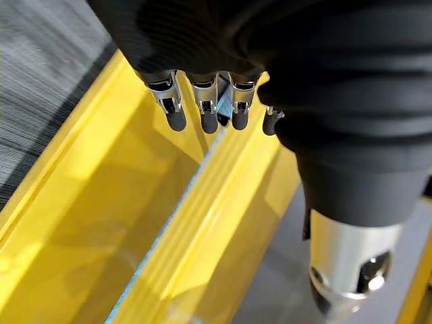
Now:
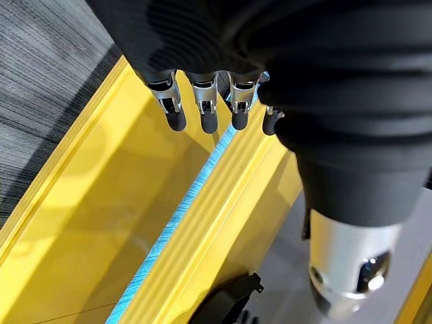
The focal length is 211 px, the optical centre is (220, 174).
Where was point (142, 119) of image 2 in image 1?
[127, 131]
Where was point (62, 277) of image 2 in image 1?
[43, 296]
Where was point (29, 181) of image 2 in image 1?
[8, 196]
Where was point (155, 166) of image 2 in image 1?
[142, 177]
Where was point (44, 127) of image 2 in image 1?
[26, 141]
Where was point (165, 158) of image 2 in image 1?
[153, 170]
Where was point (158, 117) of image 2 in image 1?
[144, 128]
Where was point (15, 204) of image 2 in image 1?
out of view
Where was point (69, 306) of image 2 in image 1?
out of view
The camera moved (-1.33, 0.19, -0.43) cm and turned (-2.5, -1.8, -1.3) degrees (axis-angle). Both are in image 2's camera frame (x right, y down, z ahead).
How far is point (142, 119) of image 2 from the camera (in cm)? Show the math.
In image 1: (127, 131)
Lens distortion: small
With the camera's turn undone = (127, 131) rotated by (2.5, 1.8, 1.3) degrees = (135, 120)
Shift in x = 135 - 142 = -7 px, too small to triangulate
Estimated depth ~ 48.5 cm
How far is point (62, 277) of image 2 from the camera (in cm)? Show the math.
In image 1: (43, 296)
Lens distortion: small
With the camera's turn undone = (43, 296) rotated by (2.5, 1.8, 1.3) degrees = (55, 277)
Shift in x = 55 - 62 = -7 px, too small to triangulate
Estimated depth ~ 48.0 cm
